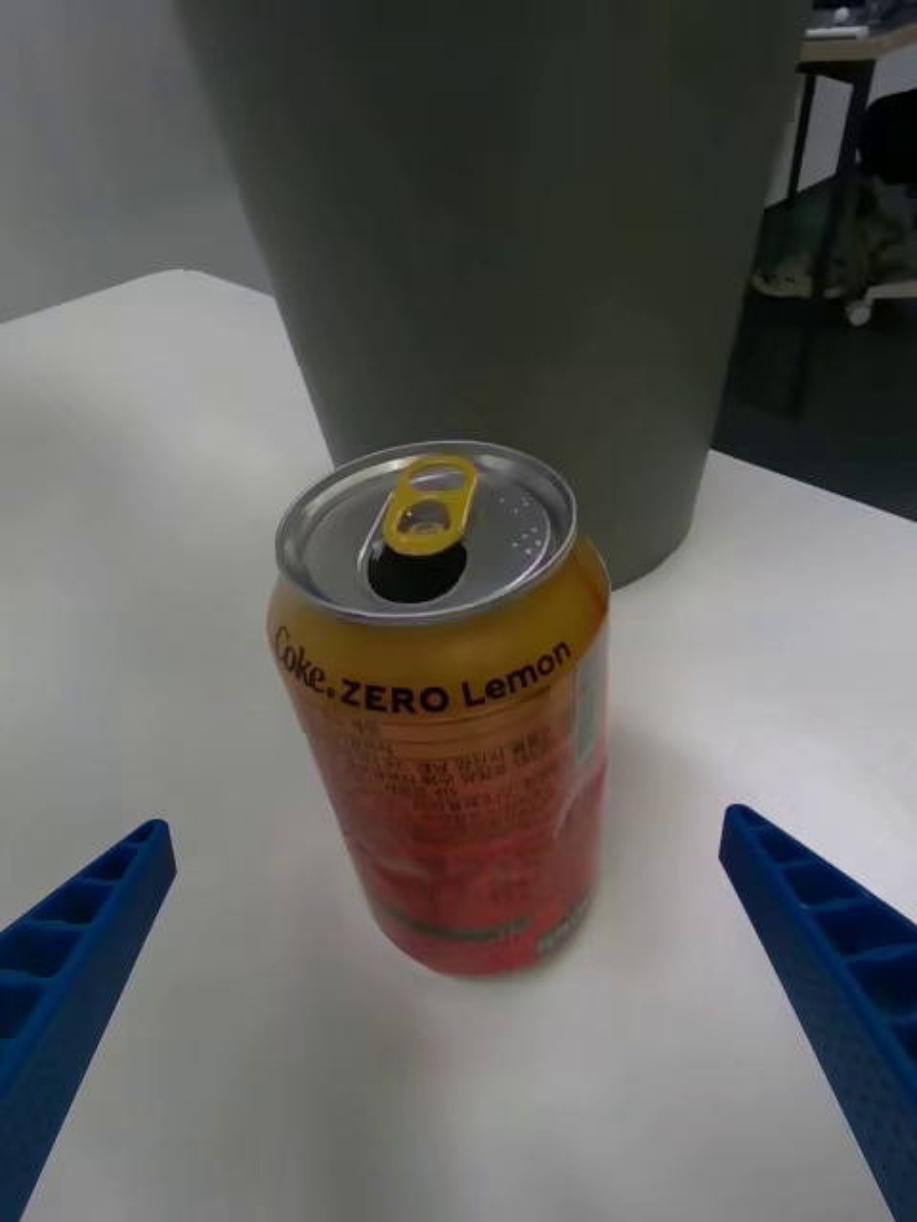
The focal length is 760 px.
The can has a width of 0.06 m.
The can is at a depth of 0.13 m.
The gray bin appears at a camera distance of 0.21 m.
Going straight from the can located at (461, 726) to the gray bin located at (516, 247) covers 0.15 m.
